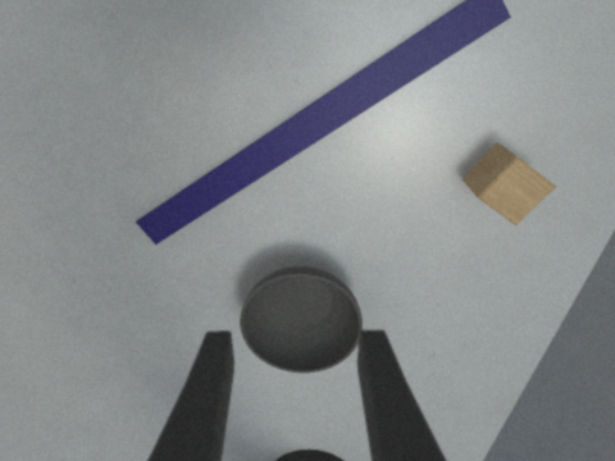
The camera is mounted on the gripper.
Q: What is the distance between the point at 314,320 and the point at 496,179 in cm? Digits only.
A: 18
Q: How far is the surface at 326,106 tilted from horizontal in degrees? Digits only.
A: 0
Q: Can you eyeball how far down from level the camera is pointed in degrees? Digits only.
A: 62
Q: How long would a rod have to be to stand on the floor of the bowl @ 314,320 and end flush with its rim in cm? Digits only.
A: 3
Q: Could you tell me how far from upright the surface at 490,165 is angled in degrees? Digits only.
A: 0
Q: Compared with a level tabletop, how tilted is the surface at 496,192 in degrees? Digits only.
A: 1
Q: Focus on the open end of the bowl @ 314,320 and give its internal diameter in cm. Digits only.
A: 9
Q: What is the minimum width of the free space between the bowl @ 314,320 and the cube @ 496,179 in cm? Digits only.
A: 11
